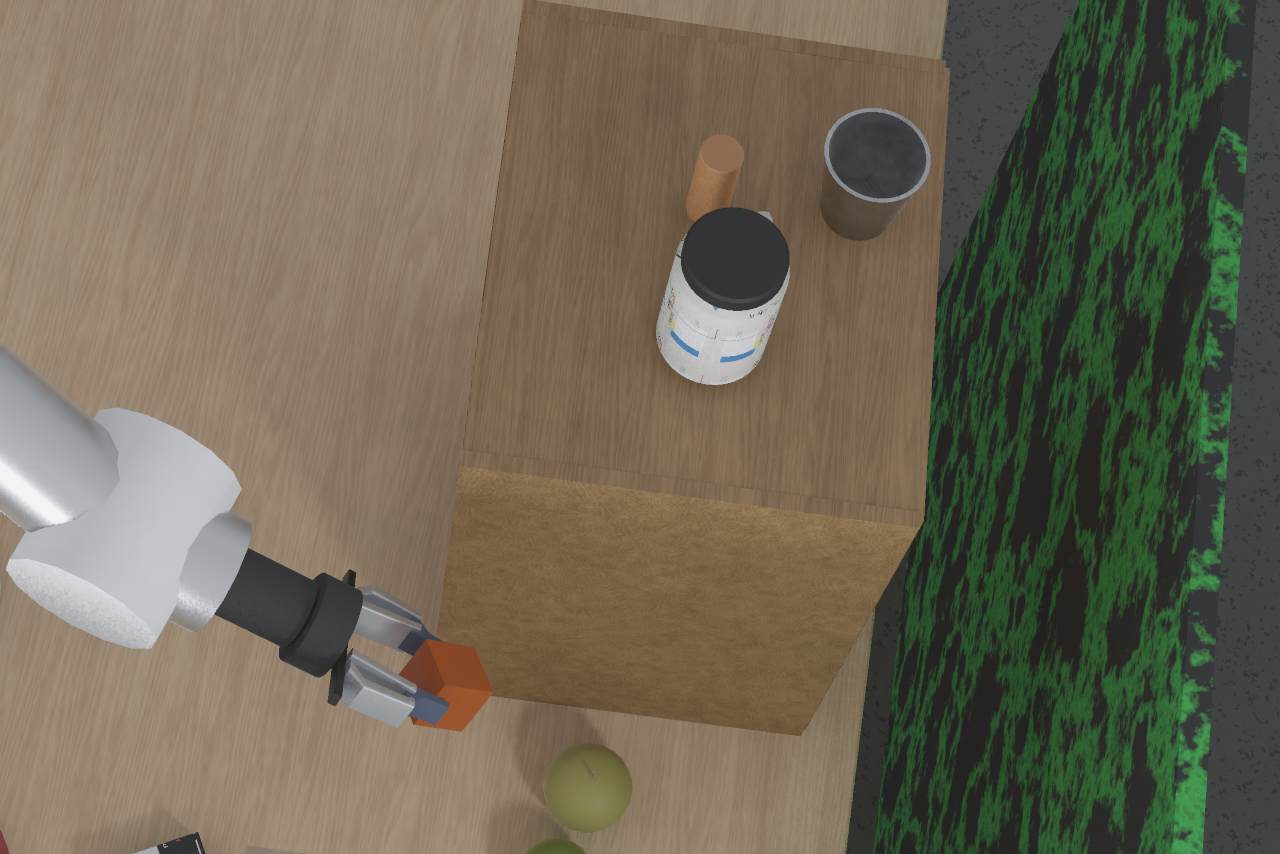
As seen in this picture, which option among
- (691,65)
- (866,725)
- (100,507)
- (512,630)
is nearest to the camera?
(100,507)

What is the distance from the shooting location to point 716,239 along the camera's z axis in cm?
172.9

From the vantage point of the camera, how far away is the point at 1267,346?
3.274 metres

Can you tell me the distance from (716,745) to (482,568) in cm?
35.7

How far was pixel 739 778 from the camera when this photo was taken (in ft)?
7.231

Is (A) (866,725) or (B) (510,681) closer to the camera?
(B) (510,681)

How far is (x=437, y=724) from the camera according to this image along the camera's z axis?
5.929ft

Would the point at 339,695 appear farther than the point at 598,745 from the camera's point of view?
No

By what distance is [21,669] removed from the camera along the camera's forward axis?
217.2cm

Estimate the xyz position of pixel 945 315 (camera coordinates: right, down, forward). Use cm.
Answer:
(35.8, -13.1, 315.9)

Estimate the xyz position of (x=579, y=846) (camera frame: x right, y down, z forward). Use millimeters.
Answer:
(-48, 331, 2122)

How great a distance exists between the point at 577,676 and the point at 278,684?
0.249 meters

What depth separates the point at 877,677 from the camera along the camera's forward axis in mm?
3043

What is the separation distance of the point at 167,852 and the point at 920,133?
0.814m

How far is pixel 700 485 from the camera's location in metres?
1.795

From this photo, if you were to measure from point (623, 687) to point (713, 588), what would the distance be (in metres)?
0.245

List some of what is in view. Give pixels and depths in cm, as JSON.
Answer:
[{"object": "jar", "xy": [723, 296], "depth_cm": 171.3}, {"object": "cylinder", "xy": [714, 175], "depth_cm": 181.1}]

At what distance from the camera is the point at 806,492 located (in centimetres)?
180.2
